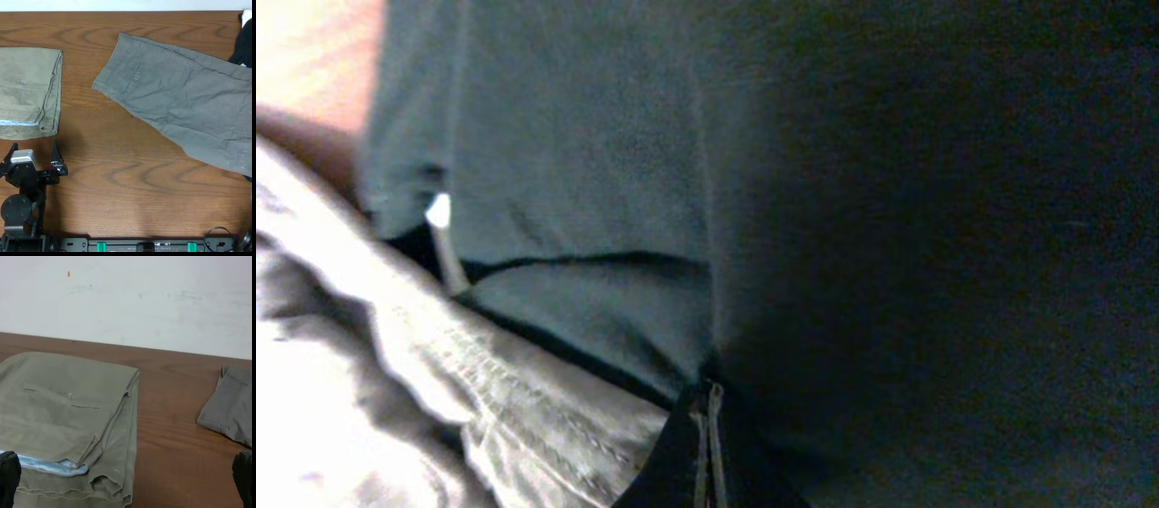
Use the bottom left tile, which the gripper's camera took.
The TCP must translate sideways to align with the khaki shorts at pixel (130, 495), by 0.003 m right.
Ignoring sideways offset, the khaki shorts at pixel (130, 495) are ahead of the fingertips along the tool axis by 0.098 m.
